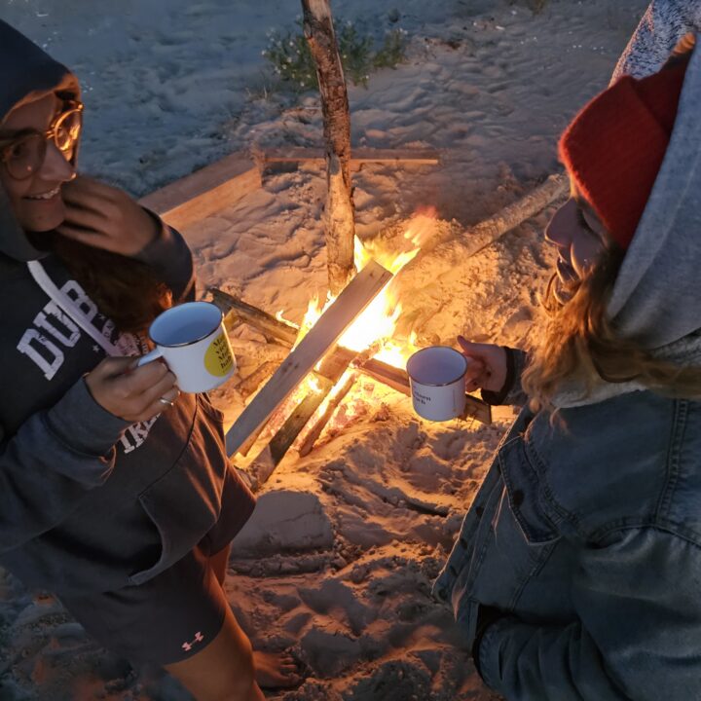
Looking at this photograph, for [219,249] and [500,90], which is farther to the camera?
[500,90]

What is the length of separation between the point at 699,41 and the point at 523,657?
1415mm

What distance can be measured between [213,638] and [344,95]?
8.15 ft

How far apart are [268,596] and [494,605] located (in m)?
1.39

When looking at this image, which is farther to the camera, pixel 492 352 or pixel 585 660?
pixel 492 352

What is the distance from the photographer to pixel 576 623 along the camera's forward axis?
151 cm

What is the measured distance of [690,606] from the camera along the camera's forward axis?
1.18m

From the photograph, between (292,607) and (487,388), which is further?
(292,607)

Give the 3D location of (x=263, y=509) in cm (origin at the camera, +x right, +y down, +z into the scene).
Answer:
(-44, 80, 315)

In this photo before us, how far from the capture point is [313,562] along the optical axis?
2.98 metres

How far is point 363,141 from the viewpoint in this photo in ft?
18.5

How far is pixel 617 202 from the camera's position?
44.0 inches

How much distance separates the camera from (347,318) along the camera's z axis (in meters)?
3.20

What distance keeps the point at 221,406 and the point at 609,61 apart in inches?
218

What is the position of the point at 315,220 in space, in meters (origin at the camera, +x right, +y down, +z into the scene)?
(-0.27, -1.00, 4.80)

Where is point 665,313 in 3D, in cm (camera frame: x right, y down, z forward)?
(57, -7, 113)

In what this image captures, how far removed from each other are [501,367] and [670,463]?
3.30ft

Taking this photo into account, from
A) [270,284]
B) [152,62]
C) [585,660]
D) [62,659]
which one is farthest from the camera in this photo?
[152,62]

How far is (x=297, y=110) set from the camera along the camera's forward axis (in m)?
6.12

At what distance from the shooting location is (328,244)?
3623mm

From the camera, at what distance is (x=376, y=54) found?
680cm

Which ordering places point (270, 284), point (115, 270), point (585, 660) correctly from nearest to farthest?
point (585, 660) → point (115, 270) → point (270, 284)

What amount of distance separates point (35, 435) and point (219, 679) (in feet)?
3.82
